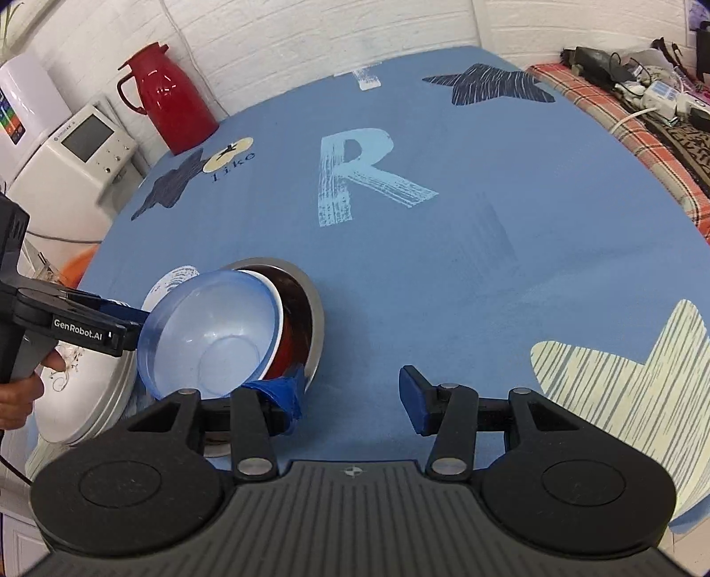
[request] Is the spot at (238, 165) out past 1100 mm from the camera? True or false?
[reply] false
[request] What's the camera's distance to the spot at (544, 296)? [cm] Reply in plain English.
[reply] The range from the camera to the spot at (544, 296) is 20.3 cm.
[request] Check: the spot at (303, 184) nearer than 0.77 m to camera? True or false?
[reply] true
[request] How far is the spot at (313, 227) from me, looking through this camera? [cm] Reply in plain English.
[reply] The z-distance from the camera to the spot at (313, 227) is 32.2 cm.
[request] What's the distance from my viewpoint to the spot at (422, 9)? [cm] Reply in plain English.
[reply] Relative to the camera, the spot at (422, 9) sits at a depth of 55.3 cm.
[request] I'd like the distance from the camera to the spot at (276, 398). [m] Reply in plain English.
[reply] The camera sees the spot at (276, 398) at a depth of 0.102 m.
